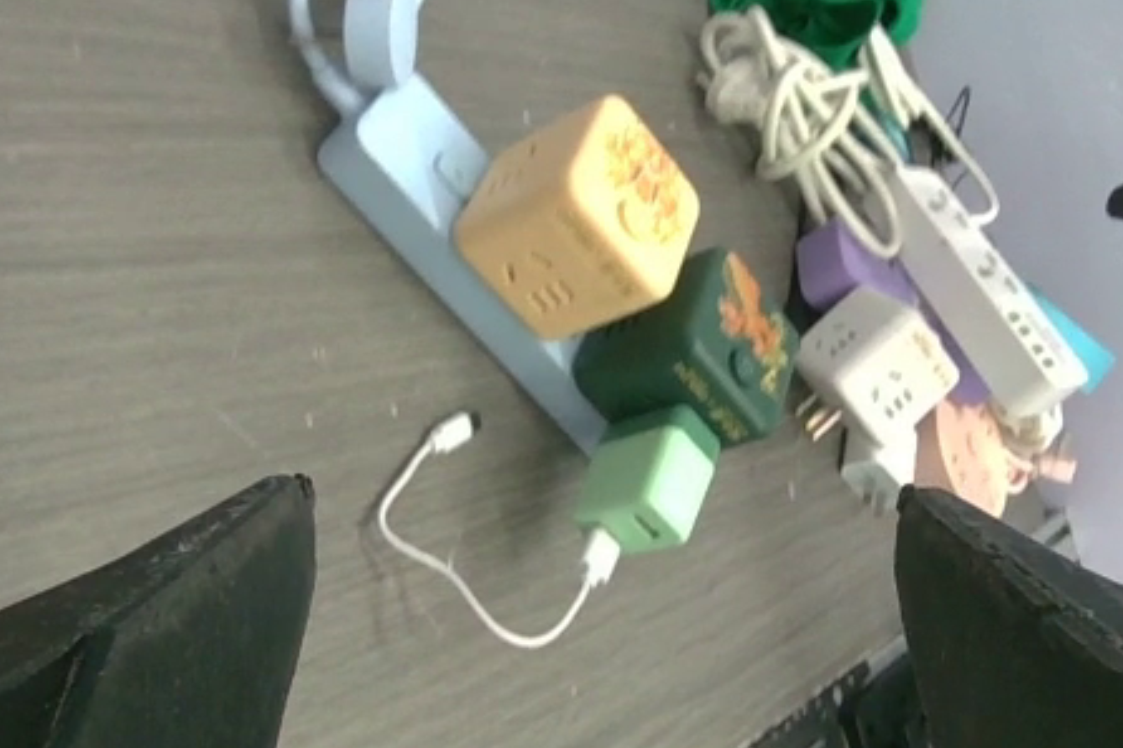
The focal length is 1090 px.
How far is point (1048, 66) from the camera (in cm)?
82.4
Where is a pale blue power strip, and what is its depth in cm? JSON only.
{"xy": [409, 190], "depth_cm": 36.3}
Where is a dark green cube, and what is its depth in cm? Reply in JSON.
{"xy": [703, 351], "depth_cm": 37.0}
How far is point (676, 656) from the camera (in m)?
0.454
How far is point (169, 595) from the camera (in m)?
0.100
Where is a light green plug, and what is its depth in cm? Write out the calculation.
Position in the image: (653, 464)
Edges: (621, 549), (675, 405)
Size in the image = √((675 − 621)² + (549 − 405)²) = 154 px
Real size ≈ 5.3 cm
Distance = focal length × real size / size in the image = 1090 × 5.3 / 154 = 37.5 cm
